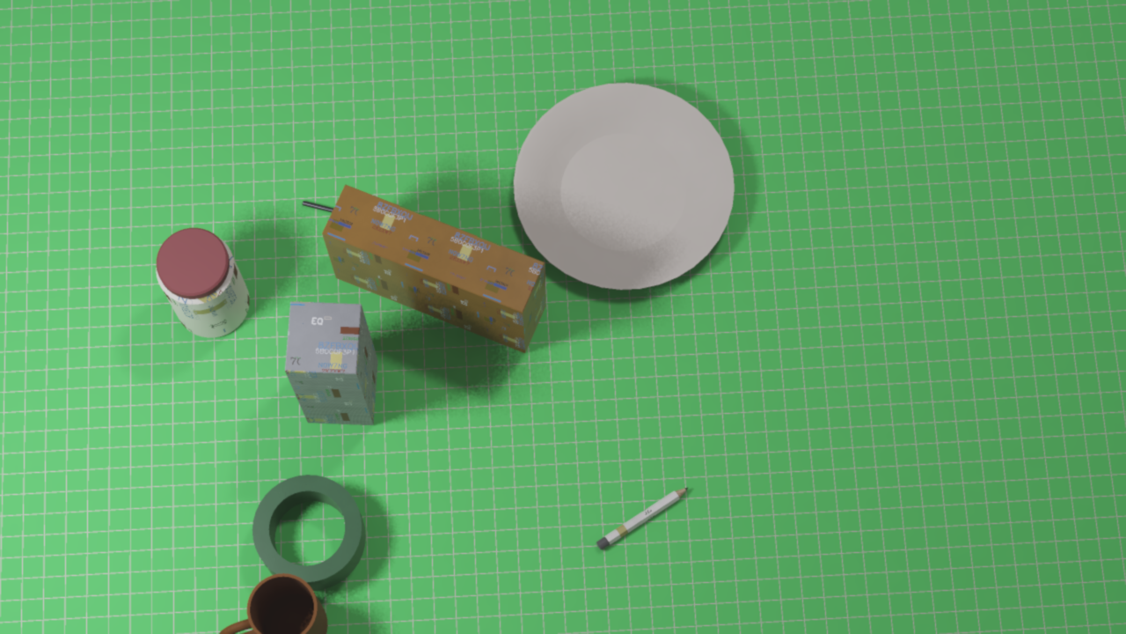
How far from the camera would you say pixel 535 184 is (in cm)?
234.2

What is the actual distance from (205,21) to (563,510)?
67.3 cm

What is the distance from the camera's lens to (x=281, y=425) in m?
2.278

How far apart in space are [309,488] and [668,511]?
36.6 centimetres

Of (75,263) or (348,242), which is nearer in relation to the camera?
(348,242)

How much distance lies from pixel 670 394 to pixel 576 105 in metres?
0.332

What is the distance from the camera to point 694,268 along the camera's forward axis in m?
2.329

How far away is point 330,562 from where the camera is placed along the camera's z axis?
218.7cm

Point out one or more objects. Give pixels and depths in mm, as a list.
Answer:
- jar [202, 282]: 2177 mm

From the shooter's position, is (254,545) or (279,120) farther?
(279,120)

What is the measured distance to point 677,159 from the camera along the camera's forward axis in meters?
2.361

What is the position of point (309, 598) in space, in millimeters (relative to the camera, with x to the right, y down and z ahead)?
(-256, 284, 2220)

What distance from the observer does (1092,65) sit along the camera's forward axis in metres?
2.398

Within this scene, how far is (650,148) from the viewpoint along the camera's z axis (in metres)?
2.366

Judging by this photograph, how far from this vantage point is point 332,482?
7.254 feet

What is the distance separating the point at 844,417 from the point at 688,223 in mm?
264

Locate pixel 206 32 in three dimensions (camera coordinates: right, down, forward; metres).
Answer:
(-0.391, -0.312, 2.411)
